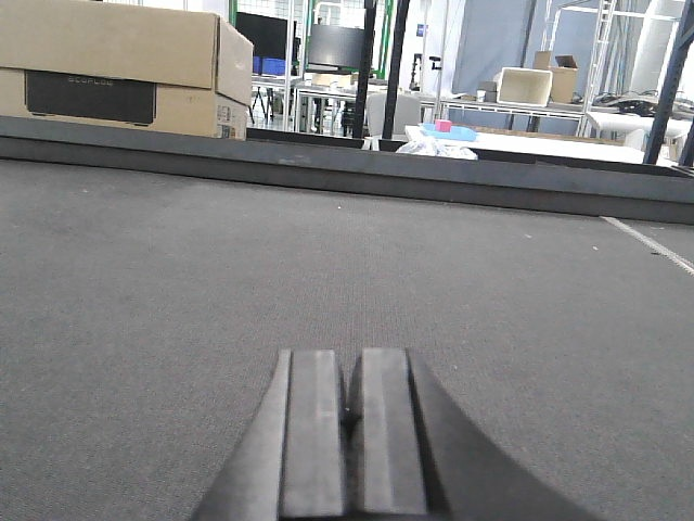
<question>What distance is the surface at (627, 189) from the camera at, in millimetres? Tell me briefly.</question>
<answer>Roughly 941 mm from the viewpoint.</answer>
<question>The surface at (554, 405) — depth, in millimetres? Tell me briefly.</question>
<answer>I'd estimate 404 mm.</answer>
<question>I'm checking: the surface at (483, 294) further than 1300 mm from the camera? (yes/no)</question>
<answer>No</answer>
